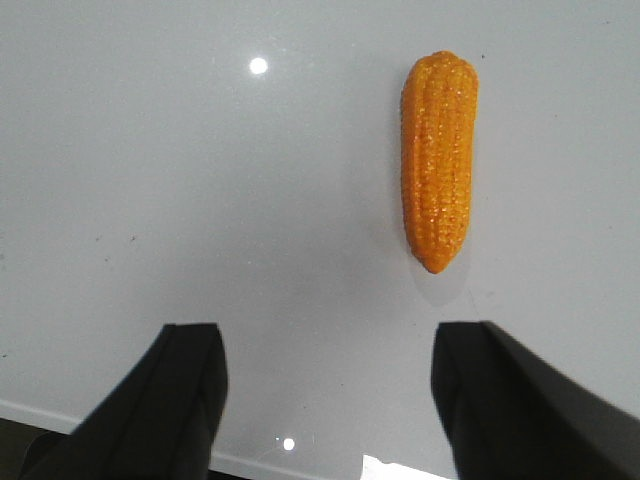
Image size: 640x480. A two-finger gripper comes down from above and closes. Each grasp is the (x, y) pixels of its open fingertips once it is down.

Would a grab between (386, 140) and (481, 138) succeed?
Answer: Yes

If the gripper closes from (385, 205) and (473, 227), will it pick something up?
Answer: Yes

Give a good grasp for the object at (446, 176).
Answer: [[381, 167], [479, 169]]

